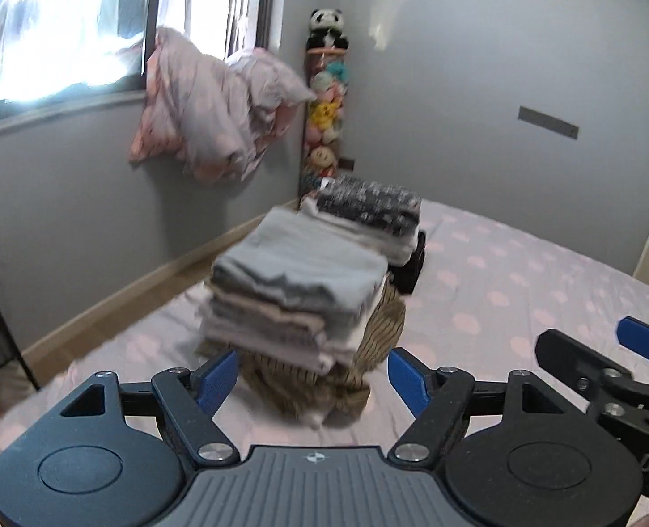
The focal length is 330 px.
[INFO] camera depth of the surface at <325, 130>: 2.08 m
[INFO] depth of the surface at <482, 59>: 1.59 m
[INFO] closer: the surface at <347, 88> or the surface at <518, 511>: The surface at <518, 511>
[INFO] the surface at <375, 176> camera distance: 2.24 m
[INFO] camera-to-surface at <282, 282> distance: 0.43 m
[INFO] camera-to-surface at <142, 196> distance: 1.26 m
